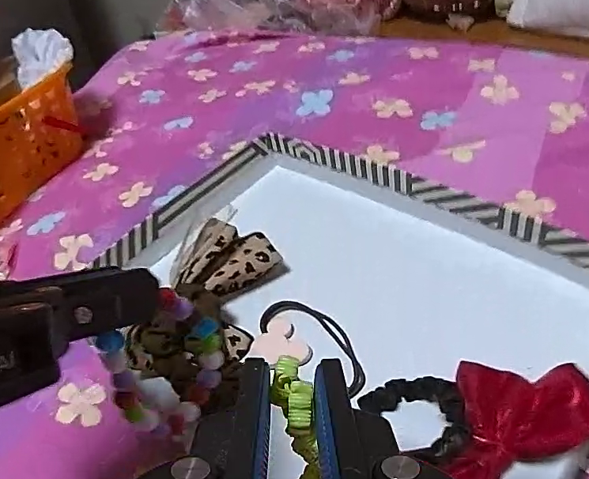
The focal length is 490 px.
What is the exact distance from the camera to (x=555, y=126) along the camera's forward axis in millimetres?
401

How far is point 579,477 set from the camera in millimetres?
167

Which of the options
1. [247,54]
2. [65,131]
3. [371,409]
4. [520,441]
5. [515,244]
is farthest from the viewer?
[247,54]

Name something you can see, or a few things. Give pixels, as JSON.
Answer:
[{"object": "green bead bracelet", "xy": [295, 401]}]

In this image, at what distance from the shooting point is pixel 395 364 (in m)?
0.27

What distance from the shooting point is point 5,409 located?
0.30m

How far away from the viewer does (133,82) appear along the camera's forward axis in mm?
682

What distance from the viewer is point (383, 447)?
0.09 metres

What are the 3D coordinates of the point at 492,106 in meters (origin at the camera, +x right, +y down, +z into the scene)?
(0.202, -0.136, 0.456)

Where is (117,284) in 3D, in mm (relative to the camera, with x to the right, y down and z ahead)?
(-58, 15, 152)

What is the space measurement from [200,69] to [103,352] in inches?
24.57

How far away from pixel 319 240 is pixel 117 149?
32.9 cm

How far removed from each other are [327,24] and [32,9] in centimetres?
90.8

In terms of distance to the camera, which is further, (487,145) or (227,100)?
(227,100)

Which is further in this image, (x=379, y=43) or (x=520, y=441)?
(x=379, y=43)

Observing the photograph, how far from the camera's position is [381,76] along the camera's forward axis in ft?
1.83

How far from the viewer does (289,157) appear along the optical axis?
0.42 meters

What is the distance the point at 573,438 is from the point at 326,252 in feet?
0.69
